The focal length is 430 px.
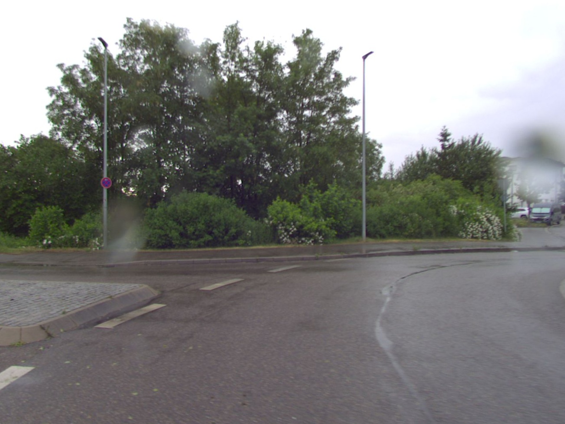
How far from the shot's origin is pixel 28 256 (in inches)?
578

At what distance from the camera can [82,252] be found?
1563 centimetres

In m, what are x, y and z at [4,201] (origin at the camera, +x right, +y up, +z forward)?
(-14.32, 0.50, 21.13)

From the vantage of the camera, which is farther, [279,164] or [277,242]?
[279,164]

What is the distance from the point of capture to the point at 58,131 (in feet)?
77.2

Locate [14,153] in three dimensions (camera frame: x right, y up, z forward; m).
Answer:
(-14.45, 3.07, 22.15)

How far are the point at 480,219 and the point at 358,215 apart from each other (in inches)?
292

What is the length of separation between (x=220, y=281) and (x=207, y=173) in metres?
5.44

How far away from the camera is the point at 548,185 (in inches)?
1861

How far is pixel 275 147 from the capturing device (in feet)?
70.5

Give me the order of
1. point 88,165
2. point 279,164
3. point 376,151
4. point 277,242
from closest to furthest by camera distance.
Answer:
point 277,242, point 279,164, point 88,165, point 376,151

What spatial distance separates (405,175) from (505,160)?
26.1ft

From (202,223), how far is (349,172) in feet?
34.7

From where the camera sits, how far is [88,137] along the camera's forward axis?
20917mm

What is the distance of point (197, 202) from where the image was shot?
16.9 metres

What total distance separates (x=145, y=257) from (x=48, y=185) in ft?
34.6

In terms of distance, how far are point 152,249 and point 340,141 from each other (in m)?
11.9

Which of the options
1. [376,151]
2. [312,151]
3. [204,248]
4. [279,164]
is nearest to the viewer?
[204,248]

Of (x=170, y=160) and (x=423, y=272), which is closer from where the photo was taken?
(x=423, y=272)

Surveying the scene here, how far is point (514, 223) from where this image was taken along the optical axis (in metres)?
24.4

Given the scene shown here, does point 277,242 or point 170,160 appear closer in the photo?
point 277,242

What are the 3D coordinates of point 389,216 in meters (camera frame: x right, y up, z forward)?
(5.12, -0.20, 21.45)

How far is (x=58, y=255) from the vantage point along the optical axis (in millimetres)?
14788
